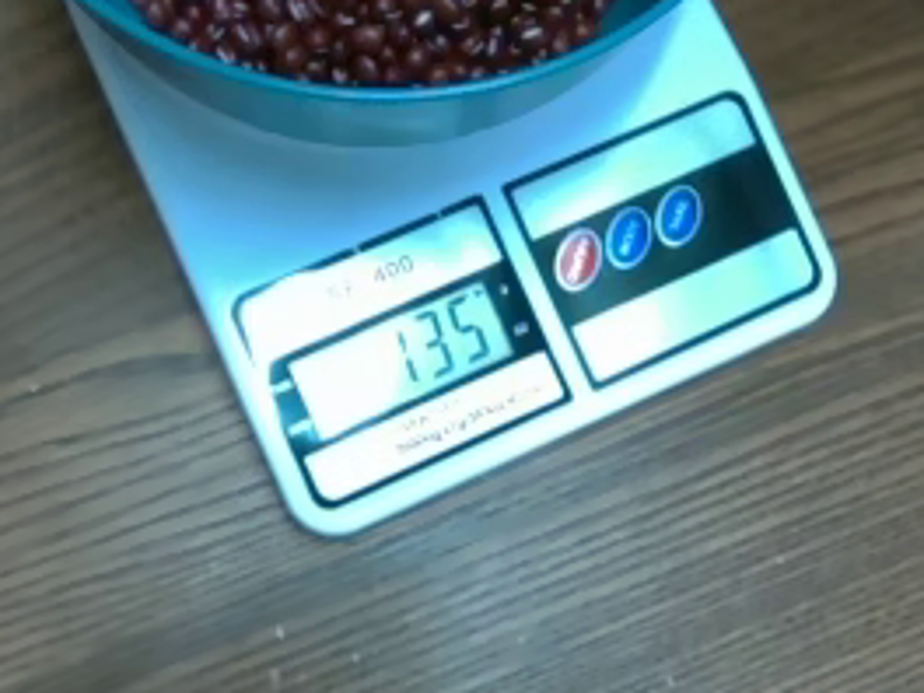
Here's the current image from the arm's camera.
Is the display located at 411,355 wider than 1 cm across?
Yes.
Hey, how would you shift the display located at 411,355 so it ends up where the white scale located at 463,292 is? Use the camera's left/right, up/down and forward/back. Measure in cm.
Right by 1.3 cm, up by 1.6 cm, forward by 0.2 cm.
